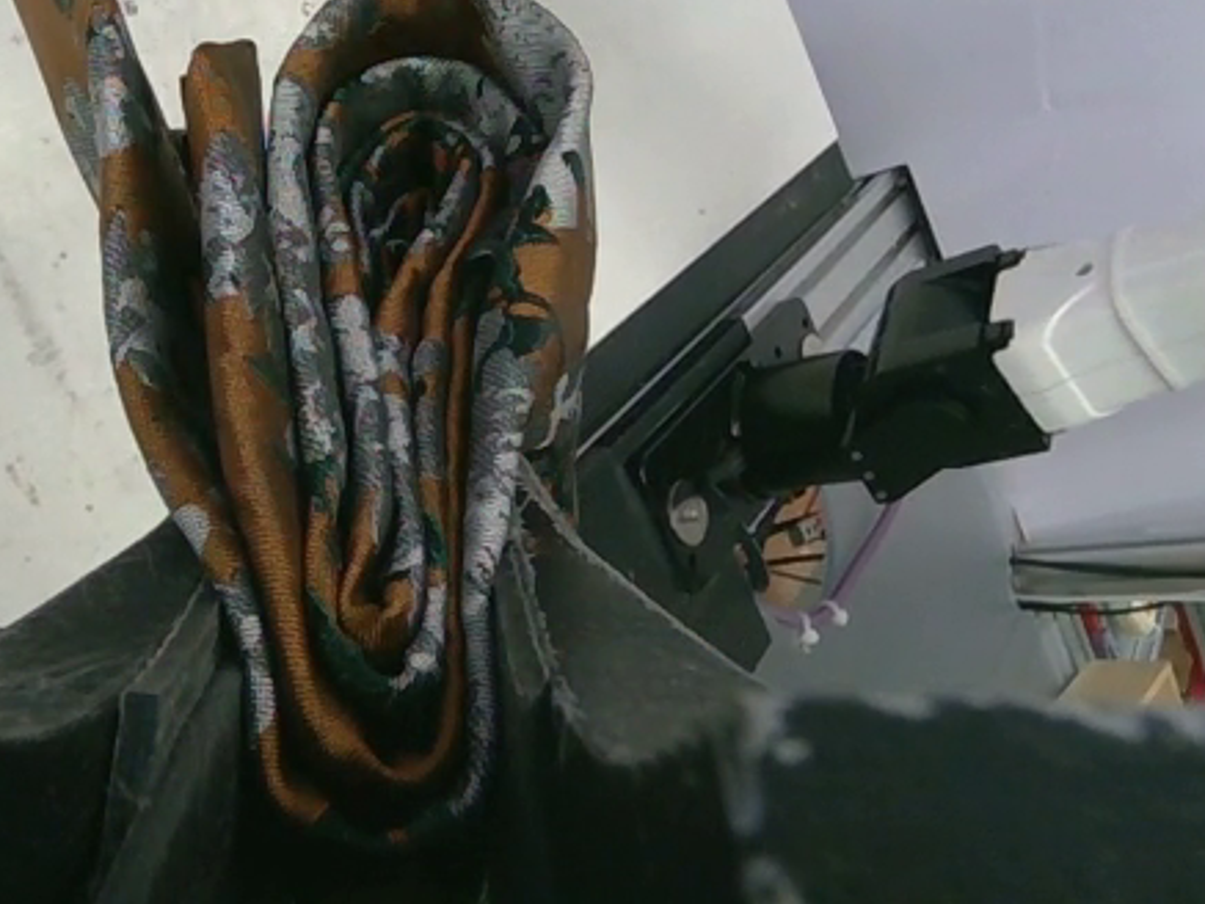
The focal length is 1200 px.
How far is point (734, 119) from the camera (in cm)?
66.5
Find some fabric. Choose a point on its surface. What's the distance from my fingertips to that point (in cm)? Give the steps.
Where the fingertips would meet: pixel (387, 465), depth ≈ 14.9 cm
Fabric: pixel (351, 238), depth ≈ 11.9 cm
Ahead = object depth - fingertip depth = 11.9 - 14.9 = -3.0 cm
Right of the fingertips ≈ -0.3 cm
Down from the fingertips ≈ -2.6 cm
Straight-line distance = sqrt(ahead^2 + right^2 + down^2) = sqrt((-3.0)^2 + (-0.3)^2 + (-2.6)^2) = 4.0 cm
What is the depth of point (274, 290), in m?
0.111
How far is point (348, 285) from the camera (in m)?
0.115
